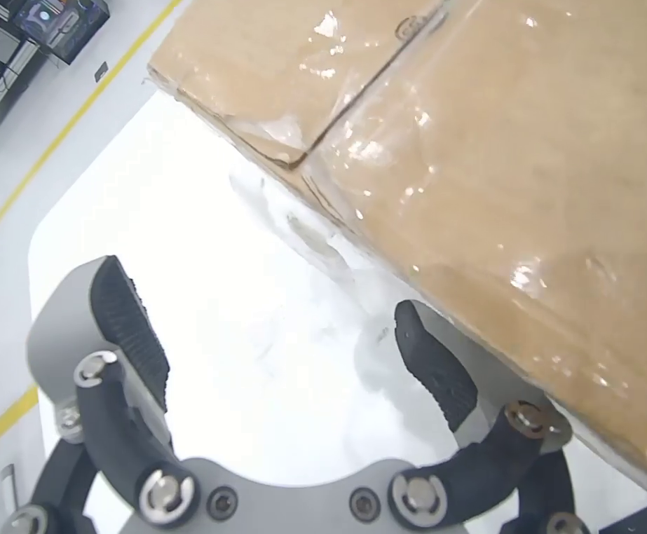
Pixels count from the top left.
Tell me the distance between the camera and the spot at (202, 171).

14.1 inches

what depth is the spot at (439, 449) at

8.2 inches

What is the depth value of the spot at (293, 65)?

4.4 inches

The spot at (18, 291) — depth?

65.0 inches

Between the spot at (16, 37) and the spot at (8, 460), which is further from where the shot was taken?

the spot at (16, 37)

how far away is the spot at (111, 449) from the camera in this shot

2.5 inches

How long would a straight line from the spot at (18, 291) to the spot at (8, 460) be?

33.5 inches

